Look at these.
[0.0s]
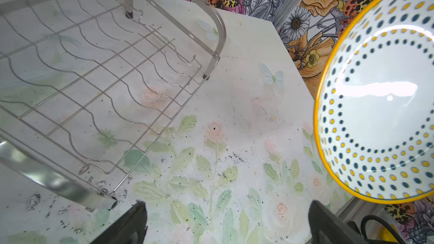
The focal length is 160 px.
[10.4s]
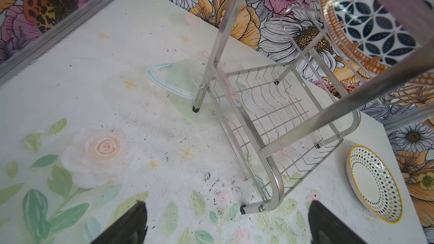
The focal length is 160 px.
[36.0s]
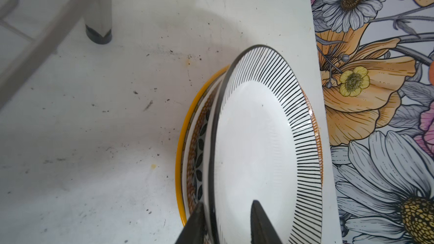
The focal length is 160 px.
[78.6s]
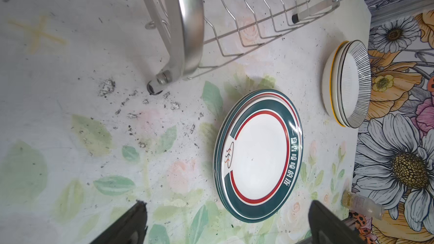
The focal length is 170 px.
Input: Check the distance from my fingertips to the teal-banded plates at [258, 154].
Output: 19cm.
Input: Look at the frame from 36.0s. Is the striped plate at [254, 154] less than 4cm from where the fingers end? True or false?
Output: False.
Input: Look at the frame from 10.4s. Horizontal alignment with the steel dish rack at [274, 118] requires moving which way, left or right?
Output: Right.
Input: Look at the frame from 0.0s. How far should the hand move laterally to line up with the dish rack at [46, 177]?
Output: 13cm left.
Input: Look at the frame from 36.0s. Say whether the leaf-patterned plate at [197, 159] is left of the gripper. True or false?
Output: True.
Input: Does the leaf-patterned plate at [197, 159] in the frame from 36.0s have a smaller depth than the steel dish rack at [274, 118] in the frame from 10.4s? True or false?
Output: True.
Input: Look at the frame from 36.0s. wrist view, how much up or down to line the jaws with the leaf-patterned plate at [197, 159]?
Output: 2cm up.
